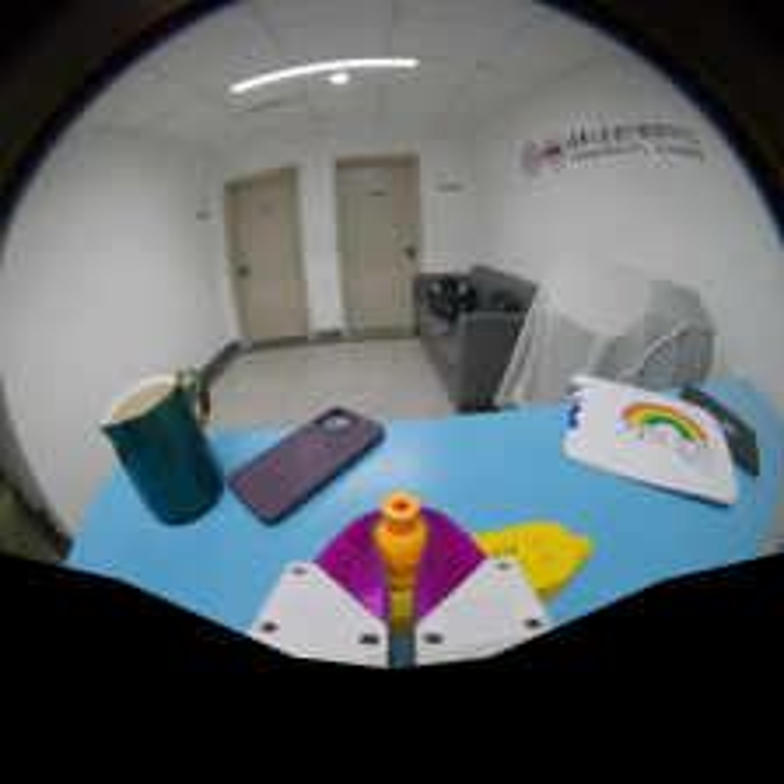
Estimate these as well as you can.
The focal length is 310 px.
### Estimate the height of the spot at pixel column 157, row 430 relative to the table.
about 9.7 centimeters

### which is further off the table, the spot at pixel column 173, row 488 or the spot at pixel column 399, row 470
the spot at pixel column 173, row 488

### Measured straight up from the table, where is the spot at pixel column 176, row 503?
about 3.0 centimeters

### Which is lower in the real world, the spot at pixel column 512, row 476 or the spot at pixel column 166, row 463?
the spot at pixel column 512, row 476

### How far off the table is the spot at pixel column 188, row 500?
about 2.8 centimeters

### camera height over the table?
about 20.3 centimeters

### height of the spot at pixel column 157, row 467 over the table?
about 6.9 centimeters

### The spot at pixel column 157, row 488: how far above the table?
about 5.1 centimeters

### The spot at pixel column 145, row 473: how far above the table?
about 6.8 centimeters

